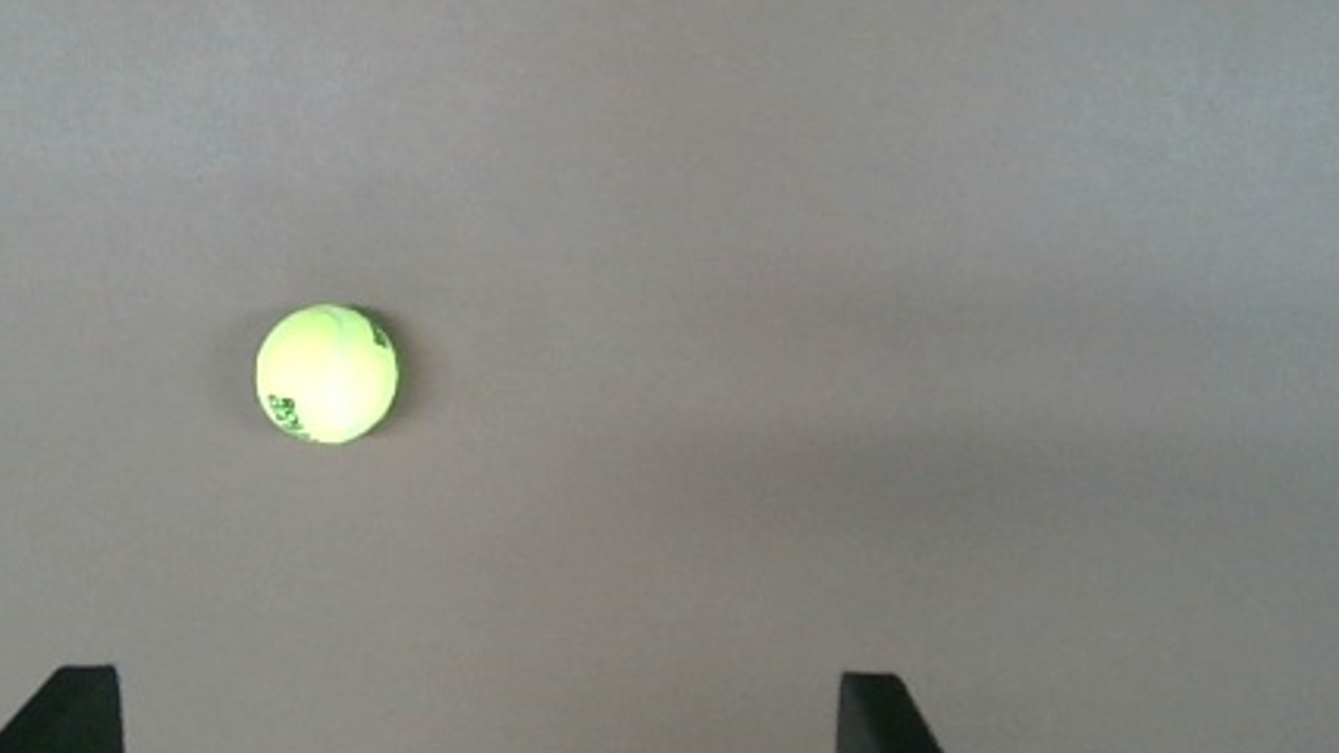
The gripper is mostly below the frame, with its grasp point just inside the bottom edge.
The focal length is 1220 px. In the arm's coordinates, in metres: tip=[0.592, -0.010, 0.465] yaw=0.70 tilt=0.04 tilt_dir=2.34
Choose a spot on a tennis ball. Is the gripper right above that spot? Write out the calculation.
Tennis ball: at (327, 356)
Going straight down, the gripper lands at: (541, 360)
Offset right in the image ≈ -0.101 m
Offset up in the image ≈ 0.011 m
Image right, in the arm's axes = (cos(yaw), sin(yaw)) = (cos(0.70), sin(0.70)) = (0.765, 0.644)
Image up, in the arm's axes = (-sin(yaw), cos(yaw)) = (-0.644, 0.765)
Move = offset right × image right + offset up × image up = -0.101 × (0.765, 0.644) + 0.011 × (-0.644, 0.765) = (-0.084, -0.057) m
Goal = tip + move = (0.592, -0.010) + (-0.084, -0.057) = (0.508, -0.067) m
Distance to move = √((-0.084)² + (-0.057)²) = 0.102 m
Lined up (within 0.02 m)? 0.102 ≥ 0.02, so no
